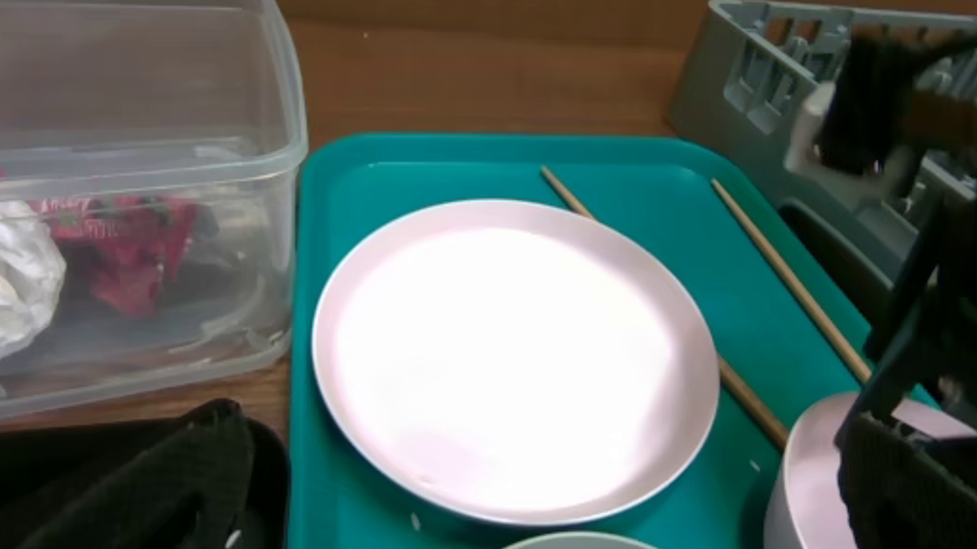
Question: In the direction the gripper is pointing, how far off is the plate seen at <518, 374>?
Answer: Approximately 15.4 centimetres.

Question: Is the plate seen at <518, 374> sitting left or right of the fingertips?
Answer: Left for the plate seen at <518, 374>.

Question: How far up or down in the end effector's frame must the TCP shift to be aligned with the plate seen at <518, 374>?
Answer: The gripper should go 12.0 centimetres down.

